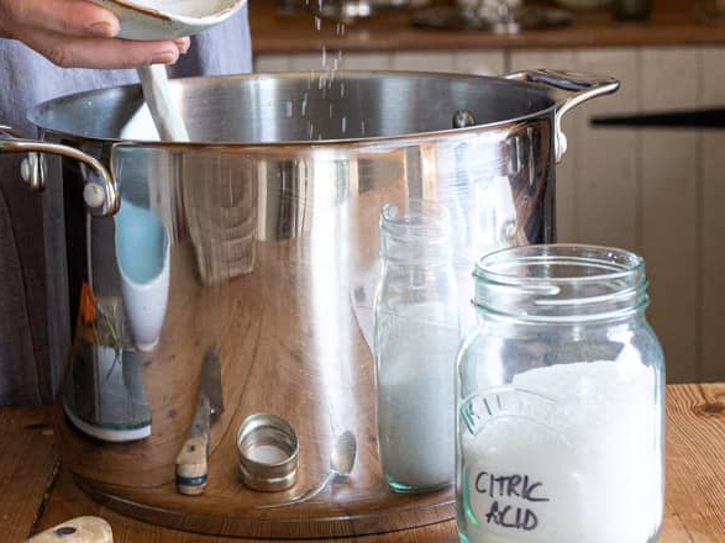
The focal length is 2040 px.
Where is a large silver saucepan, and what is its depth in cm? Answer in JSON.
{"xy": [263, 269], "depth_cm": 96.0}
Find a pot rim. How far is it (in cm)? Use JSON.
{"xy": [305, 145], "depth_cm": 94.2}
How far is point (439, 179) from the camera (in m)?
0.97
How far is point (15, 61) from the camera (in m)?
1.24
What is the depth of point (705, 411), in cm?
112.5
